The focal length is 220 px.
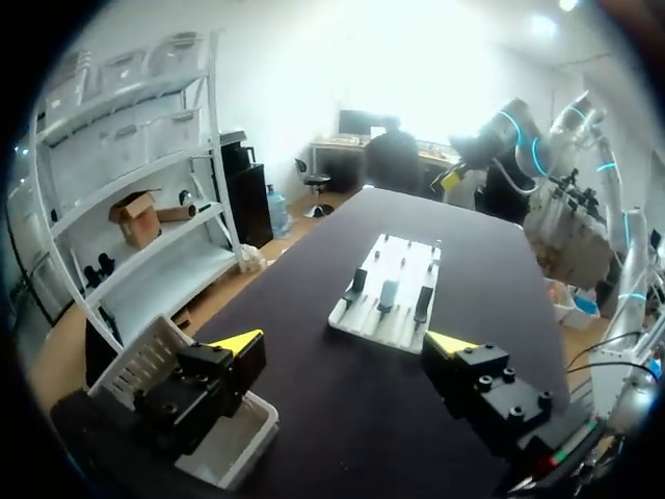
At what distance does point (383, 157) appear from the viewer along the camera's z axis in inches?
67.78

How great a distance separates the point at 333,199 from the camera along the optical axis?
8.924 ft

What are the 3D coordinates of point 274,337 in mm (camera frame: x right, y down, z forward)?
(-106, 131, 316)

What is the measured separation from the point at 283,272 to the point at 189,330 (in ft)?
3.785

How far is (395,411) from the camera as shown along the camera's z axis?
219 millimetres

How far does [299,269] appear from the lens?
1.493ft

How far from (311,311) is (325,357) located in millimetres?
93

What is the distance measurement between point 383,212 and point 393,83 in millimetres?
2670

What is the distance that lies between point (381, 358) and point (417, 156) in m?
1.845

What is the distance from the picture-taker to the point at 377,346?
305 millimetres

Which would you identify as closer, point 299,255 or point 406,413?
point 406,413

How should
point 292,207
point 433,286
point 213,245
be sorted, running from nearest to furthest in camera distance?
point 433,286 < point 213,245 < point 292,207

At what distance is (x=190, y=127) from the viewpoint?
33.13 inches

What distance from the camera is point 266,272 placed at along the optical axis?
0.447 m

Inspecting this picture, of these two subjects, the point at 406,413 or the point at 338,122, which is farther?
the point at 338,122

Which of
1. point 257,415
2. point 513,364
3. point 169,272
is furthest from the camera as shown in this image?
point 169,272

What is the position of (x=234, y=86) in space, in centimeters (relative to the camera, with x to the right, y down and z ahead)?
(-95.7, -148.6, 133.4)

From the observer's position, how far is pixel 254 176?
153.2 centimetres

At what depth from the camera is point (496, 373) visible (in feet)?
0.188

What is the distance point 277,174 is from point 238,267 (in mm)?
1196

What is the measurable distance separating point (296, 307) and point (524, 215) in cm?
187.9

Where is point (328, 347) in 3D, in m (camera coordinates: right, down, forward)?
(-0.020, 0.139, 0.304)
